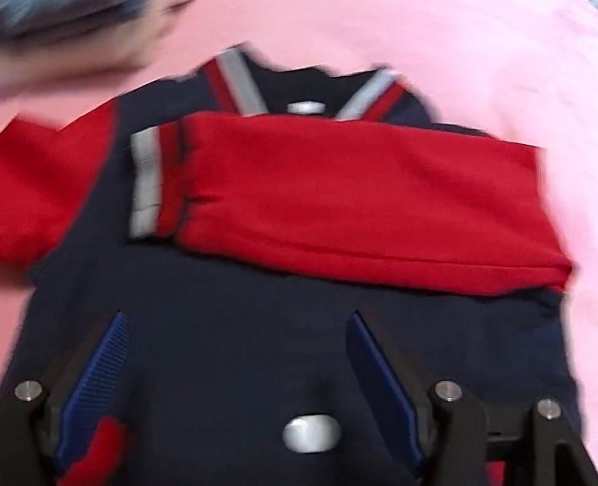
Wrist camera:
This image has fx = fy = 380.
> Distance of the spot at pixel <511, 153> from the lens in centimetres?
roughly 23.1 centimeters
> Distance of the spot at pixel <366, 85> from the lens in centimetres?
roughly 25.5 centimeters
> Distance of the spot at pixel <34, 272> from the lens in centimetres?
roughly 16.0 centimeters
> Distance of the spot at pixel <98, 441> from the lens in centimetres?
roughly 13.3 centimeters
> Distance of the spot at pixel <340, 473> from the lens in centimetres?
roughly 13.9 centimeters
